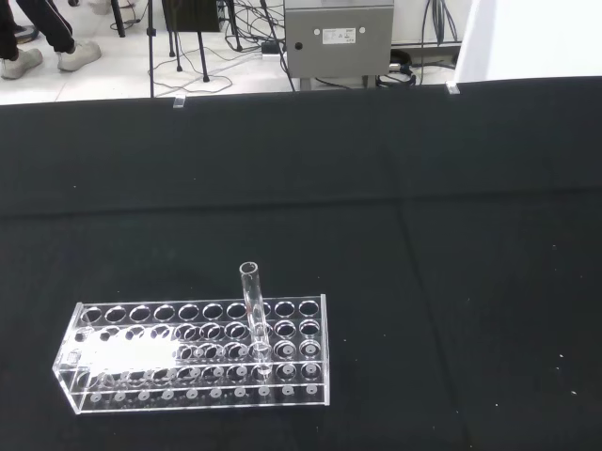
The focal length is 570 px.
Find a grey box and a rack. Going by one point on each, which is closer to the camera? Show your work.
Grey box: pixel (339, 38), depth ≈ 206.9 cm
Rack: pixel (188, 363), depth ≈ 55.9 cm
Compare the depths: 55.9 < 206.9
Closer to the camera: rack
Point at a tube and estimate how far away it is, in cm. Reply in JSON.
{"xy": [251, 305], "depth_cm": 51.9}
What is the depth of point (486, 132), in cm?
93.6
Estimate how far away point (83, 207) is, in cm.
81.1
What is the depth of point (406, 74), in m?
2.43
